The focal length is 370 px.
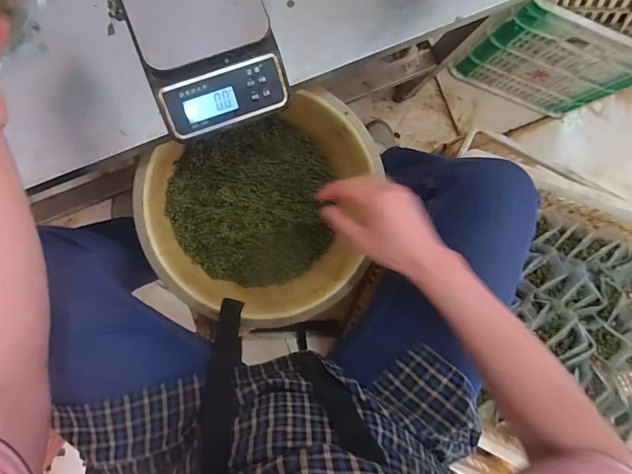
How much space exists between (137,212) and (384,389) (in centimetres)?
40.4

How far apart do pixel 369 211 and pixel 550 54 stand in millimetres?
731

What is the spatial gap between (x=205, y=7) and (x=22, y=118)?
0.978 ft

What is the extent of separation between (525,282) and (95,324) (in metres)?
0.68

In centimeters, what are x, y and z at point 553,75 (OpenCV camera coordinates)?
(54.1, -37.5, 91.8)

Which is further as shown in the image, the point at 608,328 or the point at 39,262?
the point at 608,328

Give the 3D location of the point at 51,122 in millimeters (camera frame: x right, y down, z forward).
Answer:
(-378, -164, 498)

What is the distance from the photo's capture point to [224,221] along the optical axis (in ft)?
1.96

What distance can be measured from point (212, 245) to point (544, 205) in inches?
23.44

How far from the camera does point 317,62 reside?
480mm

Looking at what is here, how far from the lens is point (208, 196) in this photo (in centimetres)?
61.8

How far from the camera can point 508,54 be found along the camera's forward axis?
0.88m

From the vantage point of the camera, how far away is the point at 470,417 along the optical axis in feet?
1.47

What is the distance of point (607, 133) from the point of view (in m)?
1.10

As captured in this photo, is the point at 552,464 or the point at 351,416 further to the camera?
the point at 351,416

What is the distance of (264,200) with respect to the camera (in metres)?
0.63

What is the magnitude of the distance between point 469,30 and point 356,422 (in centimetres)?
65.6

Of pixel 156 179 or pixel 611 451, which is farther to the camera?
pixel 156 179

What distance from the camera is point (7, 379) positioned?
276 millimetres

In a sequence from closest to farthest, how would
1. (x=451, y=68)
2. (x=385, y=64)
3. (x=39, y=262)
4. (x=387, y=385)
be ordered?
(x=39, y=262) < (x=387, y=385) < (x=385, y=64) < (x=451, y=68)

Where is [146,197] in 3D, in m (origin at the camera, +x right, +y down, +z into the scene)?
(-0.247, -0.056, 0.517)

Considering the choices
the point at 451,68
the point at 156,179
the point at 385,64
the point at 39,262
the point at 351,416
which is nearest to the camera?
the point at 39,262

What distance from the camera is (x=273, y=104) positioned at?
444 millimetres
